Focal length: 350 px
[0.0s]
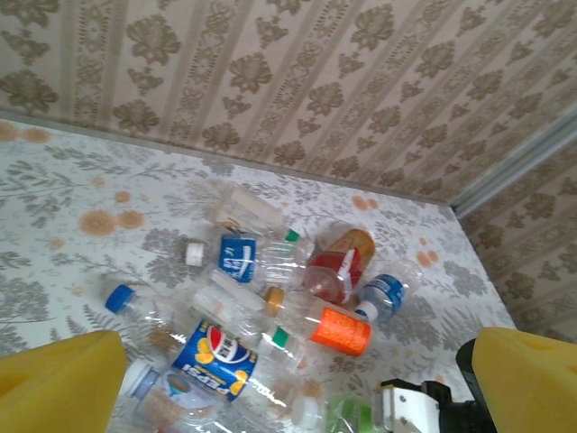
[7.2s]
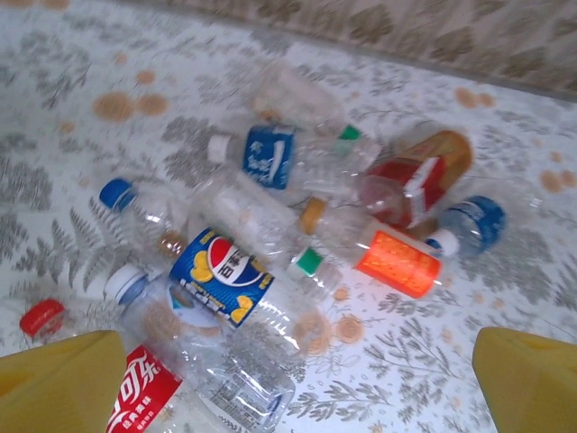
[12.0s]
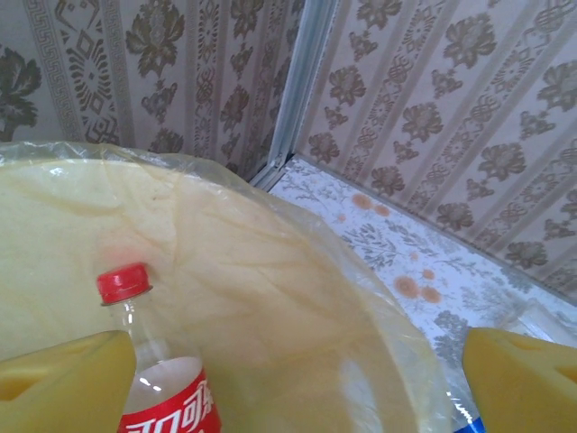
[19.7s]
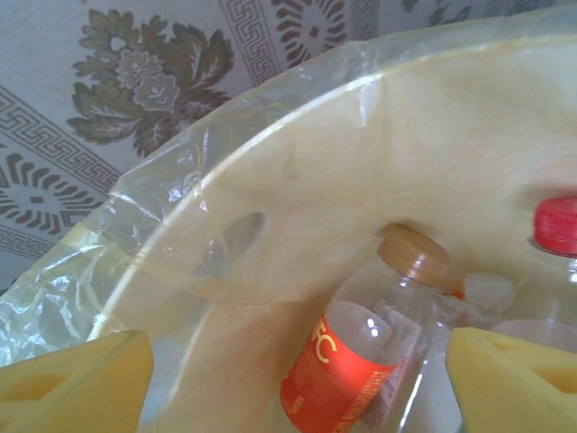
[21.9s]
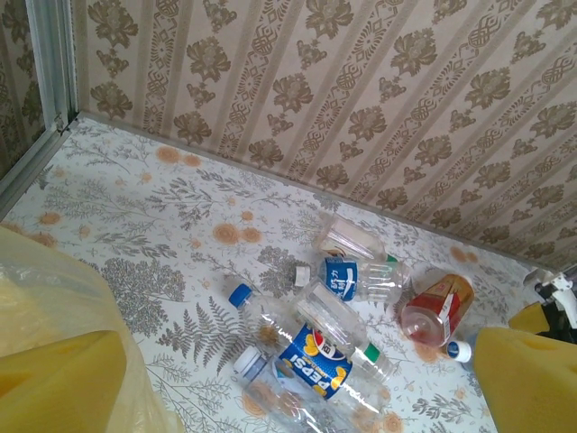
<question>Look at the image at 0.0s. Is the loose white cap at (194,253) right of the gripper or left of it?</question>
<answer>left</answer>
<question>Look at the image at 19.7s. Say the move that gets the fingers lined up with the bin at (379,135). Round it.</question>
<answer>3 centimeters to the right and 4 centimeters up</answer>
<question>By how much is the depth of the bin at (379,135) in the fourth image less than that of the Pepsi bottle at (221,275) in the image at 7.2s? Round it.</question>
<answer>17 centimeters</answer>
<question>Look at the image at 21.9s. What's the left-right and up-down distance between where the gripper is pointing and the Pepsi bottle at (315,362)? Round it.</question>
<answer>3 centimeters to the right and 26 centimeters down</answer>
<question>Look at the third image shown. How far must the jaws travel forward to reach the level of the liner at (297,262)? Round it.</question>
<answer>8 centimeters</answer>
